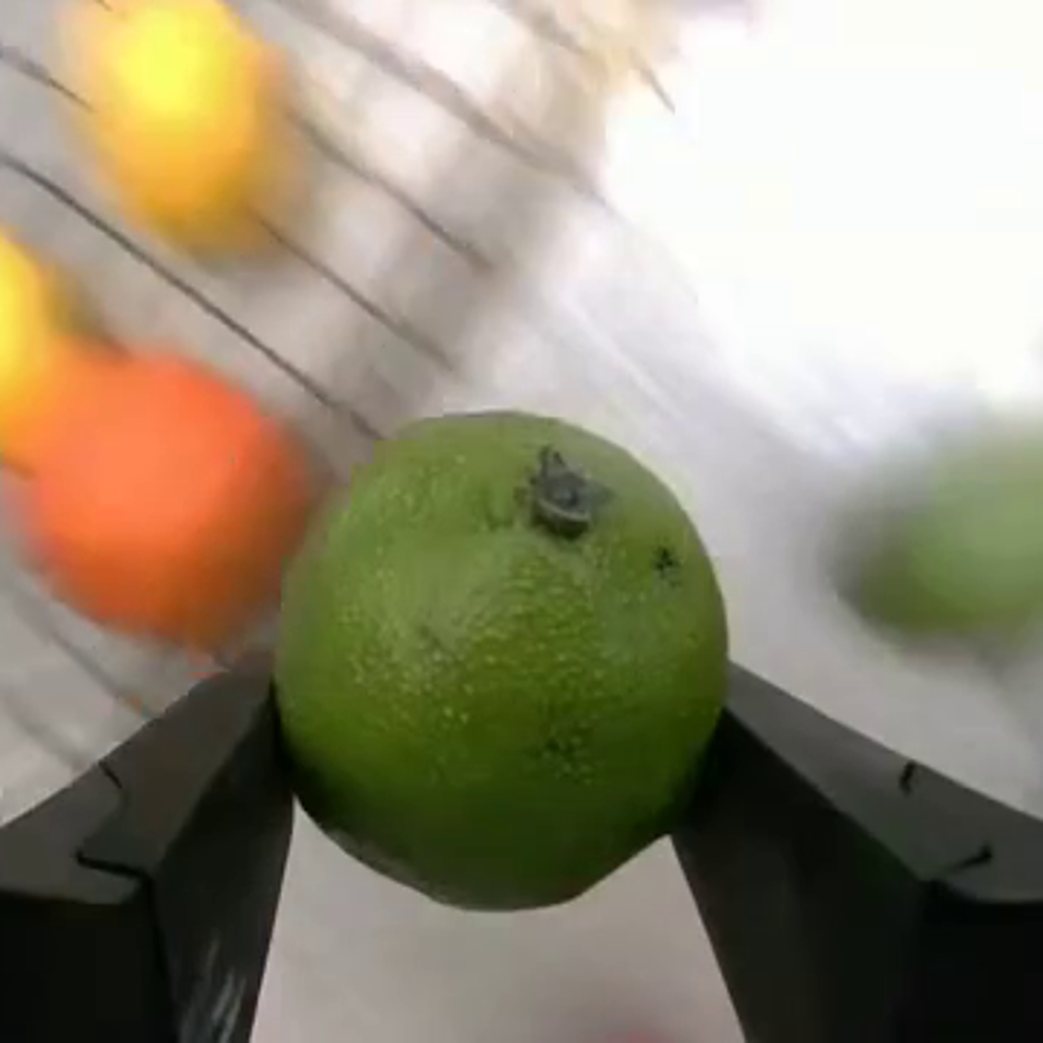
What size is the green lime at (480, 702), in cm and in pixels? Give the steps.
Real span ~ 4.6 cm
Edges: (392, 879), (610, 443)
Span in pixels = sqrt((610 - 392)**2 + (879 - 443)**2) = 487 px
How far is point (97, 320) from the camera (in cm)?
30.0
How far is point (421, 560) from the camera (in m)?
0.083
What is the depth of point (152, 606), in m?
0.226
